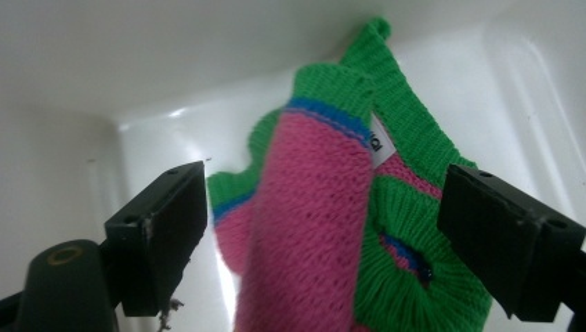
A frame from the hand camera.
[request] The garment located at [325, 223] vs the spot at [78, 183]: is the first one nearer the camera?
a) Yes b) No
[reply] a
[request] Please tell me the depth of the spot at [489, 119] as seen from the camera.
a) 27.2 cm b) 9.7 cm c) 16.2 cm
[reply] c
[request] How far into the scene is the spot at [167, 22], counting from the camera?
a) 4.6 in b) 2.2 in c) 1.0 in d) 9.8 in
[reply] a
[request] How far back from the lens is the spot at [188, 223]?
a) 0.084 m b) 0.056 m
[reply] a
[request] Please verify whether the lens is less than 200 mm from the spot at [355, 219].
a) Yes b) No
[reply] a
